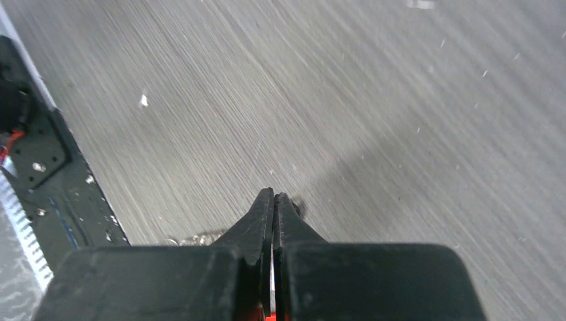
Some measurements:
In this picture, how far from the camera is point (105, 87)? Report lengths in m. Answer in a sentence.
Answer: Its depth is about 0.331 meters.
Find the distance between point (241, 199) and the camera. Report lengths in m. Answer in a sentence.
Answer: It's about 0.284 meters away.
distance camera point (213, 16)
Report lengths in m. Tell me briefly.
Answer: Somewhere near 0.304 meters.
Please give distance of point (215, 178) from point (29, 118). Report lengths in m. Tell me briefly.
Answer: Somewhere around 0.248 meters.
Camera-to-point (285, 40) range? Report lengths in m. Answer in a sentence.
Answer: It's 0.284 meters away.
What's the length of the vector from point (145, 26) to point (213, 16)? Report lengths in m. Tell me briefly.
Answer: roughly 0.085 meters
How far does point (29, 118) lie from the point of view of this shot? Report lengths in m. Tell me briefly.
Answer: Looks like 0.340 meters.
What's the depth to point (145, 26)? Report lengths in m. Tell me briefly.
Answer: Estimated at 0.324 meters.
